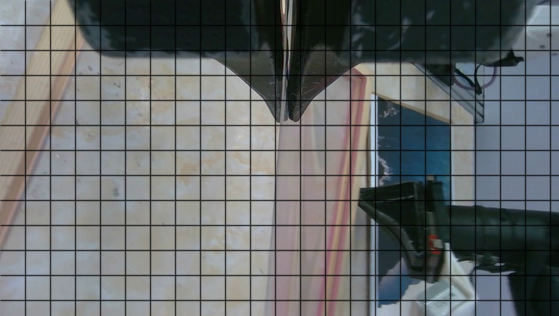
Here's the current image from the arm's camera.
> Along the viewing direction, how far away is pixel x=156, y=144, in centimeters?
23.5 cm.
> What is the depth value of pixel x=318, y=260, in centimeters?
34.1 cm.
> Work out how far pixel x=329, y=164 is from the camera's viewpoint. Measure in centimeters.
36.3 cm.
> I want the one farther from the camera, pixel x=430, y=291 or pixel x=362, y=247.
Pixel x=362, y=247.
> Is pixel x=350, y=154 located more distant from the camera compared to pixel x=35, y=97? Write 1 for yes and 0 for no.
1
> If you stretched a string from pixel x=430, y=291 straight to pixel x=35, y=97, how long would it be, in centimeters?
34.2 cm.
